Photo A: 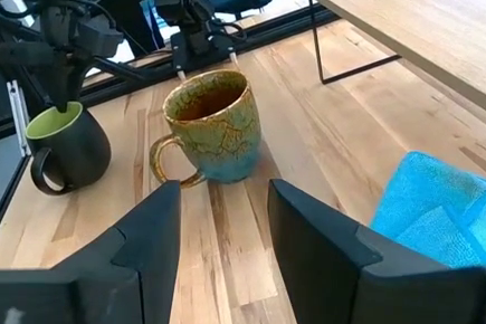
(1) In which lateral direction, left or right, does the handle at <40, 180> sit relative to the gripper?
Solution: left
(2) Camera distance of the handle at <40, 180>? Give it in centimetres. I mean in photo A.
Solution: about 46.9 cm
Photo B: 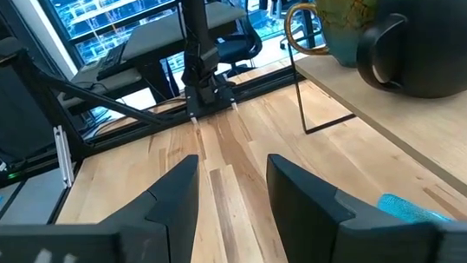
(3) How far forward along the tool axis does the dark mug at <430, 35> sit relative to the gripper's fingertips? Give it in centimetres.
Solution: about 15.2 cm
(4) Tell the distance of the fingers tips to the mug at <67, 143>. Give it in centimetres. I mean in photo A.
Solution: about 40.5 cm
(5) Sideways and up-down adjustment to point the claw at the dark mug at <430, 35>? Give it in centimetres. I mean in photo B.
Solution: 17.8 cm to the right; 3.8 cm up
